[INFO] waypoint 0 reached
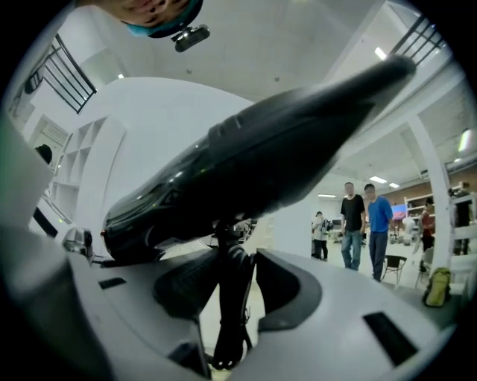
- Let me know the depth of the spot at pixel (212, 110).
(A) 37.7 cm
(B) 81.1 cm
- B
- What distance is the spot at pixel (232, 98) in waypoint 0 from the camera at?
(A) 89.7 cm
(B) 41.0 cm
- A
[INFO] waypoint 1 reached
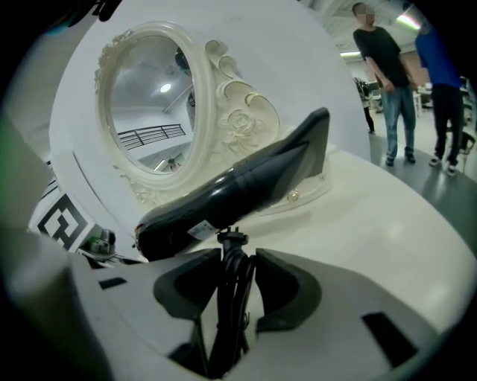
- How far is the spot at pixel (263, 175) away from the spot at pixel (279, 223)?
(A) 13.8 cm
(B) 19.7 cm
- A
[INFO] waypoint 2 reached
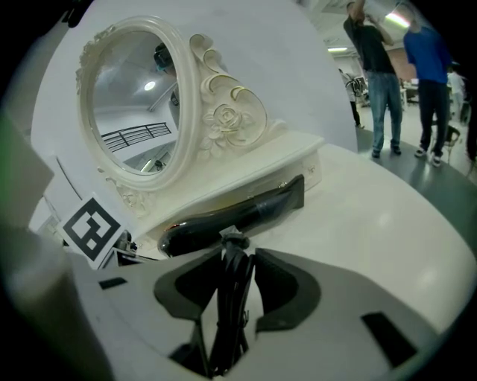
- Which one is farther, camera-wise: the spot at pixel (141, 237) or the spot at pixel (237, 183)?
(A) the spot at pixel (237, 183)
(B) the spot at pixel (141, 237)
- B
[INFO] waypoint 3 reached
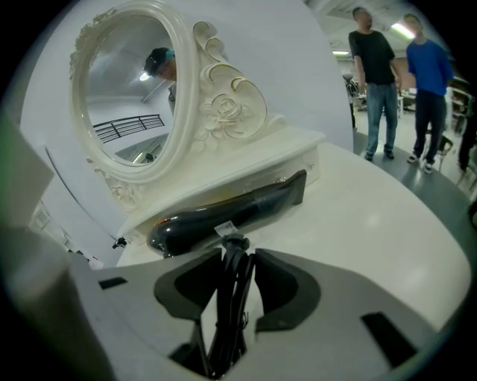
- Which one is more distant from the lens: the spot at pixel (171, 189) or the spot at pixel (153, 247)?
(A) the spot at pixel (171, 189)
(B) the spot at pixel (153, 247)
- A
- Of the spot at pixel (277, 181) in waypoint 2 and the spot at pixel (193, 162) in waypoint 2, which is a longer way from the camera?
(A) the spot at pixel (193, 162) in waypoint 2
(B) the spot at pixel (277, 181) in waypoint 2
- A
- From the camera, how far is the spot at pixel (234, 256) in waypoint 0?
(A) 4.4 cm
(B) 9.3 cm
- B
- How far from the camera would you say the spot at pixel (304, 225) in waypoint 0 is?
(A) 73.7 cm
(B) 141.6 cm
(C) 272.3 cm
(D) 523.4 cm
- A
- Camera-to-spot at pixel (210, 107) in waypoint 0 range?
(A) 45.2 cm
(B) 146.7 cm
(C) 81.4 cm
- C
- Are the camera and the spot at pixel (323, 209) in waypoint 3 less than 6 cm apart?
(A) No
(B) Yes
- A
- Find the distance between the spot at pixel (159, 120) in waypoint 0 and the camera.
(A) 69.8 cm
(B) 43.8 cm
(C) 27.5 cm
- A
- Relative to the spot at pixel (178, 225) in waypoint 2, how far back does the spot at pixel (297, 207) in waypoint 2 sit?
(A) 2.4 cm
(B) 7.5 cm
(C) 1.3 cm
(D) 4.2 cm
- A
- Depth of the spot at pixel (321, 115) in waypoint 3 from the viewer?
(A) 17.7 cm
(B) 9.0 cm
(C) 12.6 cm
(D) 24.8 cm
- D
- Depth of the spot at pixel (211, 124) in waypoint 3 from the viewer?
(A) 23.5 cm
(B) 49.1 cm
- A
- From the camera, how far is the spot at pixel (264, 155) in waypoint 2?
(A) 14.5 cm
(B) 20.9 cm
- B
